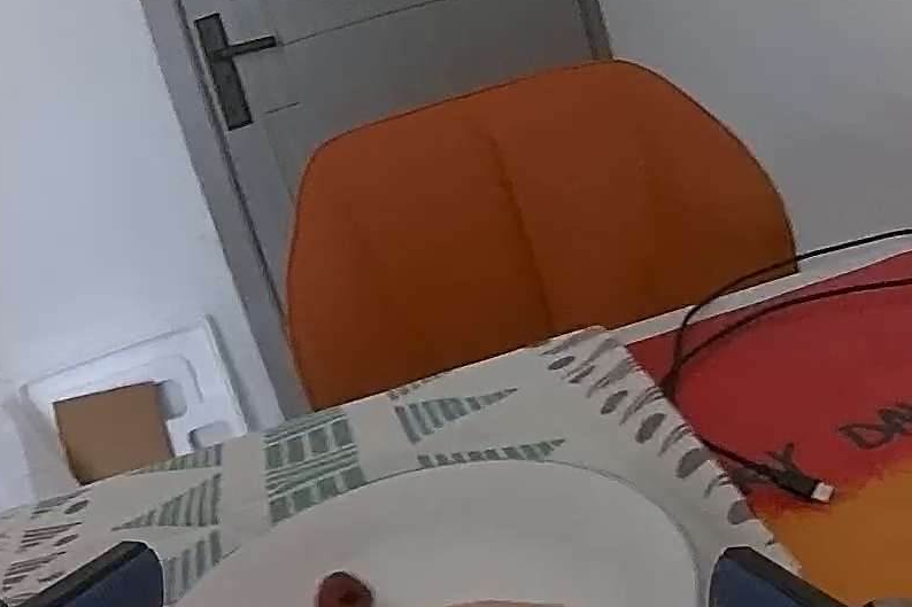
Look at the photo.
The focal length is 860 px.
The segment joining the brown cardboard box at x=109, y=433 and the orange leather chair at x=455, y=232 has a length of 118.3 cm.
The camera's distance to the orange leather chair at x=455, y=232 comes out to 79.3 cm.
